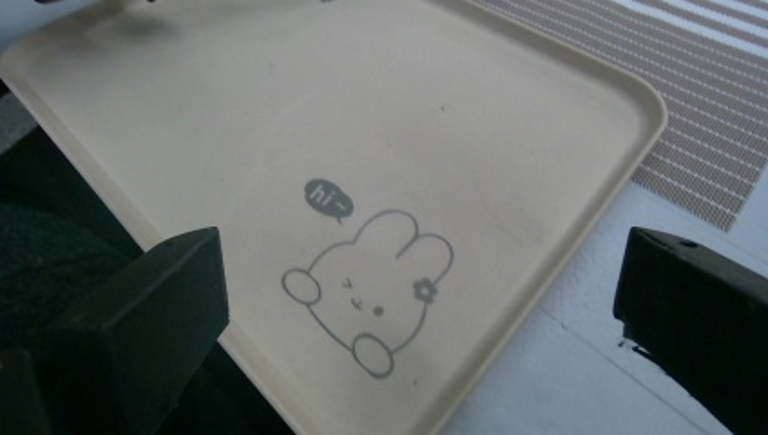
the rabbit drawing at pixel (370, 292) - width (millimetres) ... 70
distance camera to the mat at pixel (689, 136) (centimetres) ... 23.0
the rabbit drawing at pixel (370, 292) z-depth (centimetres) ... 18.7
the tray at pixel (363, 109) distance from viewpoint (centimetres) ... 24.8
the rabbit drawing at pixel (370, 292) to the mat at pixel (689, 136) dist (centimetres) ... 20.8
